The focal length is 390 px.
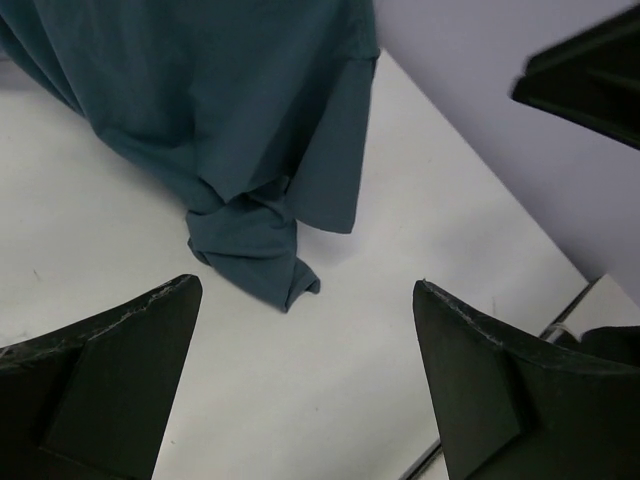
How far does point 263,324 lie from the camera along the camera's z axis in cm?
45.8

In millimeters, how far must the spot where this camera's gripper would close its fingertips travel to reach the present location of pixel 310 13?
218

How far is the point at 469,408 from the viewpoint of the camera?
0.09 meters

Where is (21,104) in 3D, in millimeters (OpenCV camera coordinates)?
(-376, -175, 490)

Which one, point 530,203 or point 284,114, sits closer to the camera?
point 284,114

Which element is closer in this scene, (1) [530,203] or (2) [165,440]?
(2) [165,440]

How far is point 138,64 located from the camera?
33.8cm

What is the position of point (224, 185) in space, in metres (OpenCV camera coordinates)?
(-0.098, -0.060, 0.405)

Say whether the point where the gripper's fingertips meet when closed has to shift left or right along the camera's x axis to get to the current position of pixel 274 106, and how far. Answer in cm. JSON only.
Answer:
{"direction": "left", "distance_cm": 3.2}

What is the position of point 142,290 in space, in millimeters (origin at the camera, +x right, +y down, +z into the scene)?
(-195, 52, 430)

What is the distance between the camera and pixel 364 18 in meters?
0.27

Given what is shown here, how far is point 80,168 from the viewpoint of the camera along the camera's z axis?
1.558 ft

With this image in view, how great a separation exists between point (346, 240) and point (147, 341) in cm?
45.7

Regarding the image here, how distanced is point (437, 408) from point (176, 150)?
0.39 m

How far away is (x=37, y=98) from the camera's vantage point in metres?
0.50

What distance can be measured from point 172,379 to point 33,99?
542 mm

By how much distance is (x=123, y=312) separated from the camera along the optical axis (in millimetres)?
105

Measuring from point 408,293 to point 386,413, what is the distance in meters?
0.17

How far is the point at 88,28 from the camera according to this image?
32.8 centimetres

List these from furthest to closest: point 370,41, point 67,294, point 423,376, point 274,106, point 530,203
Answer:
1. point 530,203
2. point 423,376
3. point 67,294
4. point 274,106
5. point 370,41

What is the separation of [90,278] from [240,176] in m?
0.20

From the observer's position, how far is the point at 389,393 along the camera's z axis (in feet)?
1.53

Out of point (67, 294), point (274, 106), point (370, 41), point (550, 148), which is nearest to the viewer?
point (370, 41)

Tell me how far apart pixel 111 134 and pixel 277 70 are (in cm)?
20.8

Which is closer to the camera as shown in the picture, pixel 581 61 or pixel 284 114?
pixel 581 61

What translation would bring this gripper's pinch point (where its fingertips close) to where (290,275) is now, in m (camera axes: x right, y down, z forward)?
(-0.030, 0.022, 0.329)

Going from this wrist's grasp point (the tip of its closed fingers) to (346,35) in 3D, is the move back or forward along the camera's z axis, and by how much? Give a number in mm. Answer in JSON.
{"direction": "forward", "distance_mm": 130}
